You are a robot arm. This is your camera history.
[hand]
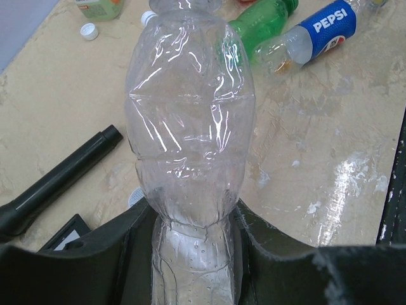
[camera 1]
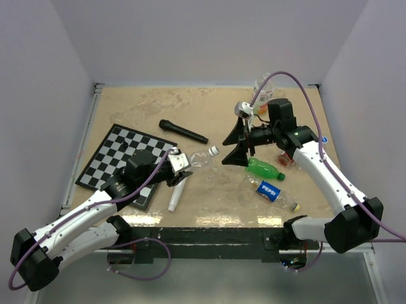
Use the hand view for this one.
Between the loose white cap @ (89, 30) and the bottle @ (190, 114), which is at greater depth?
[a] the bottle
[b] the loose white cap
b
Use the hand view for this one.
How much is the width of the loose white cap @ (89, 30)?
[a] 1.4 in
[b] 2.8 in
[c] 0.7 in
a
